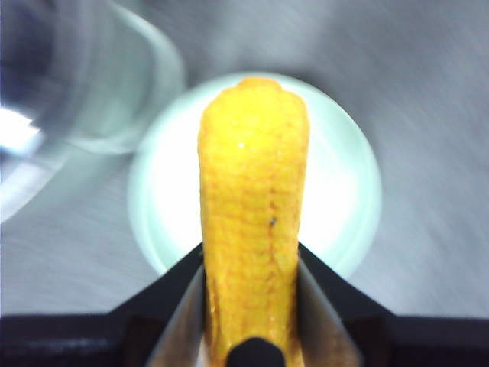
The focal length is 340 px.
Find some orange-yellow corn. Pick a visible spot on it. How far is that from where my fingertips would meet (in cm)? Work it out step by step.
Where the fingertips would meet: pixel (250, 248), depth ≈ 13.4 cm
Orange-yellow corn: pixel (254, 135), depth ≈ 9.5 cm
Forward = object depth - fingertip depth = 9.5 - 13.4 = -3.9 cm
Right of the fingertips ≈ 0.1 cm
Down from the fingertips ≈ -3.9 cm
Total distance = √(forward² + right² + down²) = √((-3.9)² + 0.1² + (-3.9)²) = 5.5 cm
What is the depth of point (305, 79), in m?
0.296
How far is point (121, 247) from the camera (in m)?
0.303
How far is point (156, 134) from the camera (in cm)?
26.4
